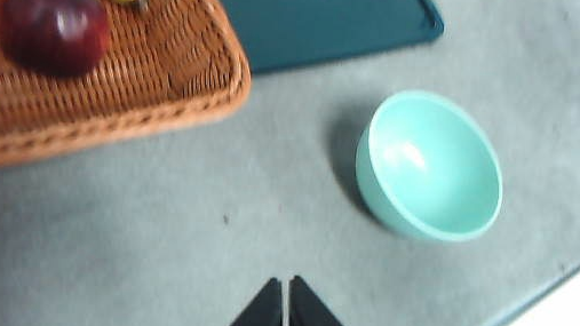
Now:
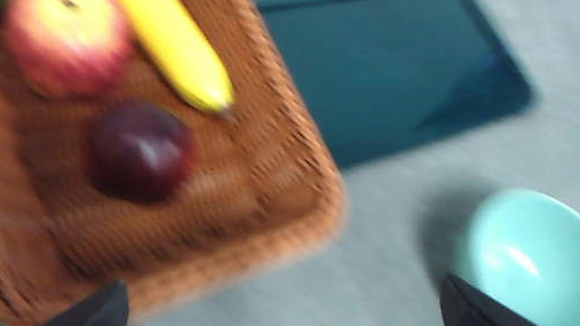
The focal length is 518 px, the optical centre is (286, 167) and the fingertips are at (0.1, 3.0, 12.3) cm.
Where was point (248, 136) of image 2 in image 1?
[164, 28]
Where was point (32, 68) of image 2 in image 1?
out of view
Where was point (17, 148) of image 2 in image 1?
out of view
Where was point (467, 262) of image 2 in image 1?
[365, 153]
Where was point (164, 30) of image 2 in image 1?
out of view
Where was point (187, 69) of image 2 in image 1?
out of view
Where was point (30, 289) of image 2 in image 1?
out of view
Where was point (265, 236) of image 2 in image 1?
[175, 105]
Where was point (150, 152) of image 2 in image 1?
[61, 18]
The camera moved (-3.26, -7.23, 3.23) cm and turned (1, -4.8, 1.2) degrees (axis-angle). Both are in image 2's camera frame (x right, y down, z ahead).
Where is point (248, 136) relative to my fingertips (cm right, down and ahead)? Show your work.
Same point in image 1: (164, 28)
Lens distortion: small
Corrected for the turn = (164, 28) rotated by (-1, 4.8, -1.2) degrees = (207, 42)
Parallax in y = 42 - 136 = -94 px
Pixels from centre = 42 - 167 = -125 px
Depth = (focal length * move down - pixels from centre * move ahead) / parallax = (518 * (-7.23) - (-125) * 3.23) / (-94) = (-3745.14 - (-403.75)) / (-94) = -3341.39 / (-94) = 35.5 cm
Right of the camera = (x - centre x) * depth / focal length = (248 - 286) * 35.5 / 518 = -2.6 cm
Down from the camera = (y - centre y) * depth / focal length = (136 - 167) * 35.5 / 518 = -2.1 cm
From the fingertips = (right, down, depth) - fingertips = (-2.6, -2.1, 35.5) - (0.1, 3.0, 12.3) = (-2.7, -5.1, 23.2) cm
Between the fingers? no
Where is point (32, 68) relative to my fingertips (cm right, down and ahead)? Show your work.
Same point in image 1: out of view, so can't triangulate
Depth by eye: about 29.6 cm
Right of the camera = (x - centre x) * depth / focal length = (32 - 286) * 29.6 / 518 = -14.5 cm
Down from the camera = (y - centre y) * depth / focal length = (68 - 167) * 29.6 / 518 = -5.7 cm
From the fingertips = (right, down, depth) - fingertips = (-14.5, -5.7, 29.6) - (0.1, 3.0, 12.3) = (-14.6, -8.7, 17.3) cm
Between the fingers? no
